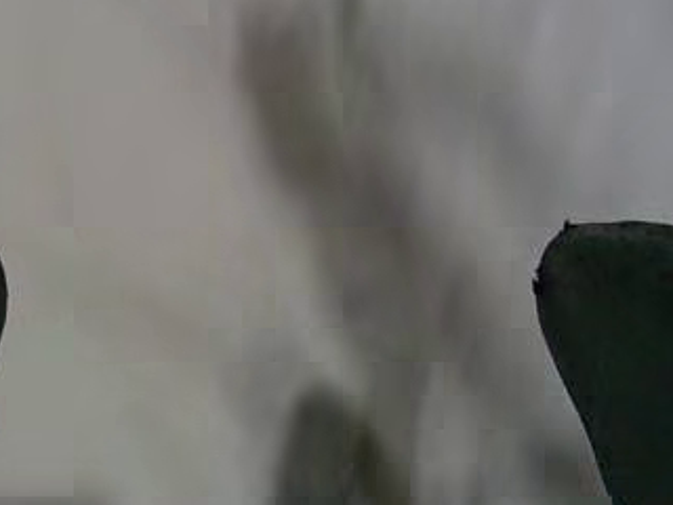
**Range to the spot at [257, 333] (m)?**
0.185

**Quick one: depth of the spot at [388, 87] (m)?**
0.200

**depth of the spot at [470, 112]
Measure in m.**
0.197

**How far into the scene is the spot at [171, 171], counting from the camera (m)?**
0.194

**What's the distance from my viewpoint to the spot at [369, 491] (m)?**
0.180

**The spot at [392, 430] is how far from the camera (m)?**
0.183

